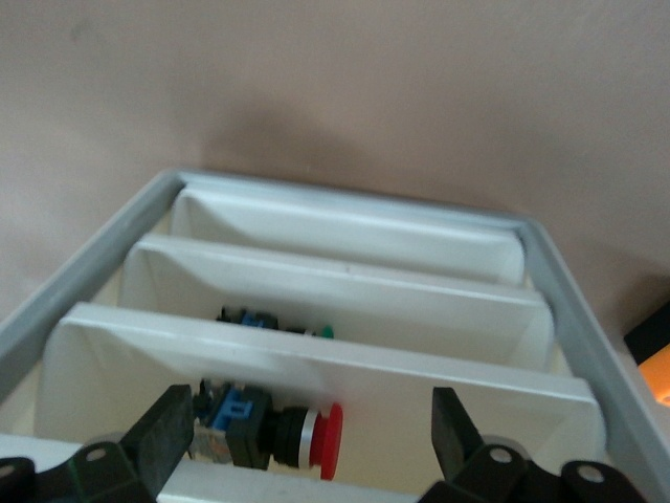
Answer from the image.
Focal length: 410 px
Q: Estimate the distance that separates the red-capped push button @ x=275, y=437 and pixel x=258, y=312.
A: Approximately 94 millimeters.
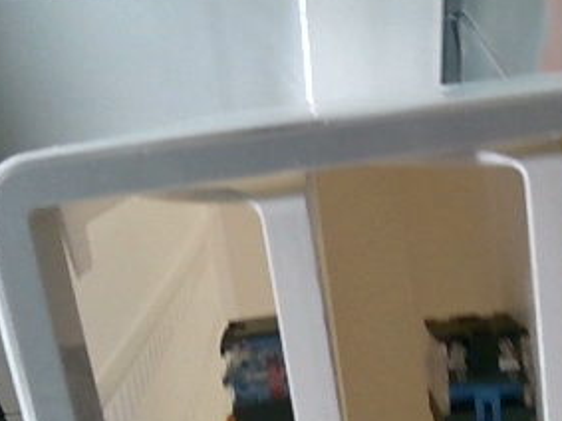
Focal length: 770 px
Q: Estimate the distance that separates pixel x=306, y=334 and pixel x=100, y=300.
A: Approximately 61 millimeters.
